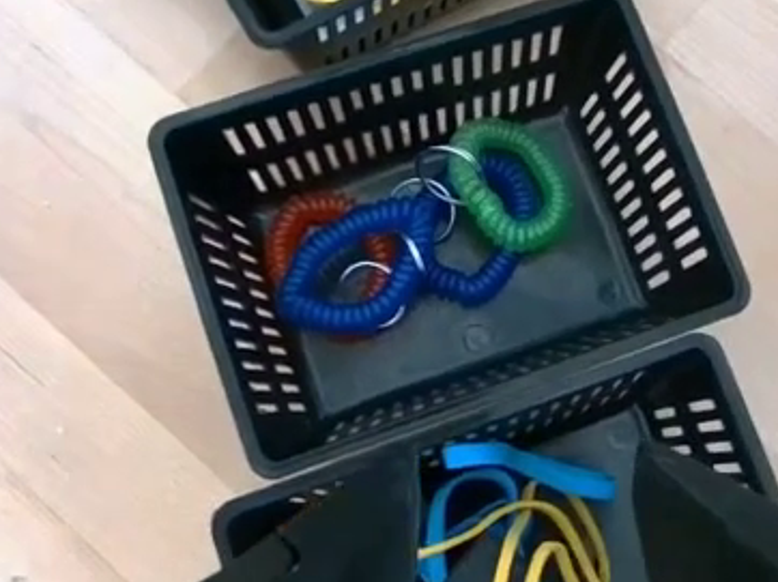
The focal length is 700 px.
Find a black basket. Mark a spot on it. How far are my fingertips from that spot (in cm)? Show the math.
Where the fingertips would meet: pixel (538, 475), depth ≈ 10.9 cm
Black basket: pixel (551, 67), depth ≈ 24.4 cm
Ahead = object depth − fingertip depth = 24.4 − 10.9 = 13.5 cm
Right of the fingertips ≈ 1.8 cm
Down from the fingertips ≈ -11.9 cm
Distance = √(ahead² + right² + down²) = √(13.5² + 1.8² + (-11.9)²) = 18.1 cm
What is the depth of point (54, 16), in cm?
26.9
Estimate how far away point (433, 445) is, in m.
0.204
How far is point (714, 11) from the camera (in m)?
0.281
